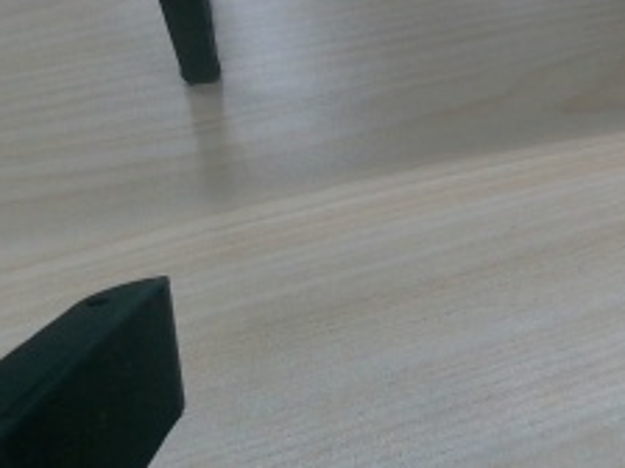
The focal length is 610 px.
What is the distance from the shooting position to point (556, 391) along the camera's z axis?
0.451 feet

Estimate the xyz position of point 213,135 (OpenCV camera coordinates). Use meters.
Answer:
(-0.031, -0.032, 0.206)

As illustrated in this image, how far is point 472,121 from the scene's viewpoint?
20.2 cm

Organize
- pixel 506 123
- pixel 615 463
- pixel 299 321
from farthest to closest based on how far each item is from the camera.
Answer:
pixel 506 123, pixel 299 321, pixel 615 463

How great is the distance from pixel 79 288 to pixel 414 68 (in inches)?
5.29

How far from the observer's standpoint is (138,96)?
0.727ft

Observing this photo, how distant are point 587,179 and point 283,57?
0.119 metres

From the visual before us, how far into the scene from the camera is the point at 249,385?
5.81 inches

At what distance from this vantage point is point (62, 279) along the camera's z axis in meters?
0.173

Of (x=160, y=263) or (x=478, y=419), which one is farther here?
(x=160, y=263)

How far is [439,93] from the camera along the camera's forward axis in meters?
0.212

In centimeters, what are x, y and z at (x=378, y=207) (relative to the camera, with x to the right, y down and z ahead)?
(2.0, -0.8, 18.0)

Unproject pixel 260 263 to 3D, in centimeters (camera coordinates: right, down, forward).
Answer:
(-1.3, 0.8, 17.1)

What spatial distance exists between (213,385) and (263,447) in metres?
0.020

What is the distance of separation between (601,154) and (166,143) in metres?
0.141

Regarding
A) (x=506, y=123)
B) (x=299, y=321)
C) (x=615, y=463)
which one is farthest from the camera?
(x=506, y=123)

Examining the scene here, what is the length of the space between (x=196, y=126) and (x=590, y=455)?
0.155 m

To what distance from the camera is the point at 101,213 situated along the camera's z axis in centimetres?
18.8

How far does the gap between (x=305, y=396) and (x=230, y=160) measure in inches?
3.36

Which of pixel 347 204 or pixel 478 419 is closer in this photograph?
pixel 478 419

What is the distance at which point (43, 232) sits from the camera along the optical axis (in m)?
0.184

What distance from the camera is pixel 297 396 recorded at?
0.474 feet
